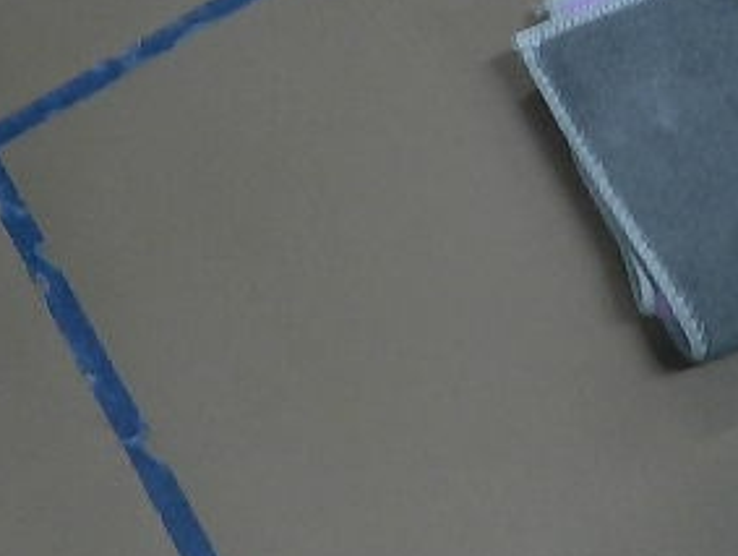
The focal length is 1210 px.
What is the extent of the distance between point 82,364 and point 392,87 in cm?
14.2

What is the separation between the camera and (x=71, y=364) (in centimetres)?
41.3

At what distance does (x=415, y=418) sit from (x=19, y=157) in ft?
0.565

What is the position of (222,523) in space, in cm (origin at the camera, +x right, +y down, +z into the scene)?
(-4.5, 7.7, 38.7)

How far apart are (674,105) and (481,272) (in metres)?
0.087

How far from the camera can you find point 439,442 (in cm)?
38.6

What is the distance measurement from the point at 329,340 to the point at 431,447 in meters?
0.050

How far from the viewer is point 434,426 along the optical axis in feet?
1.271

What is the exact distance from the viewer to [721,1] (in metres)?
0.413

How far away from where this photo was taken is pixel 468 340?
396 millimetres

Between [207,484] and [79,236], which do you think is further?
[79,236]

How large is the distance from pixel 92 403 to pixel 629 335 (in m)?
0.176

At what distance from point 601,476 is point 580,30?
155 millimetres

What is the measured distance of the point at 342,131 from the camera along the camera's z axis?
430 millimetres

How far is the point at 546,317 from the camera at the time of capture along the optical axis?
0.395 meters

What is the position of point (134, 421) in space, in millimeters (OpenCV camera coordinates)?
(-75, 46, 403)

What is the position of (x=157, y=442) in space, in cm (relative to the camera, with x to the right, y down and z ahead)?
(-6.7, 5.3, 39.9)

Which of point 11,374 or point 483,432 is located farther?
point 11,374

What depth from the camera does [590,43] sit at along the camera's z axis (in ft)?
1.359

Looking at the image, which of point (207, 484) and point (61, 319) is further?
point (61, 319)

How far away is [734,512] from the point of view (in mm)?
363
